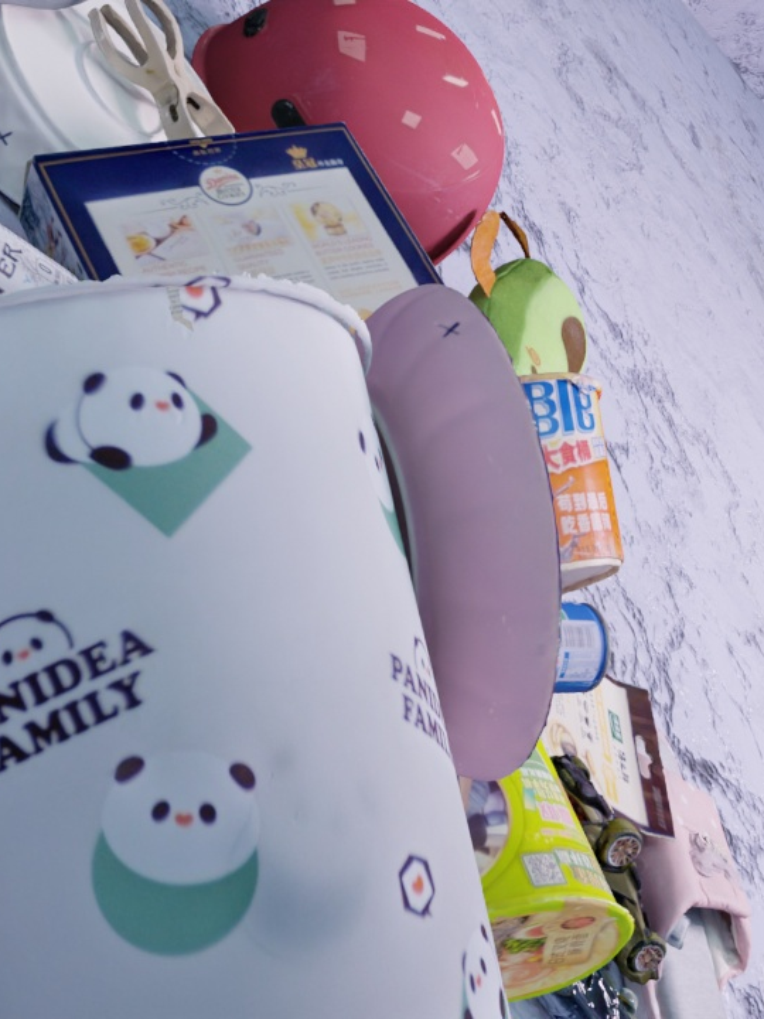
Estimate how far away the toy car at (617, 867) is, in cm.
71.6
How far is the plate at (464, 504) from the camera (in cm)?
50.1
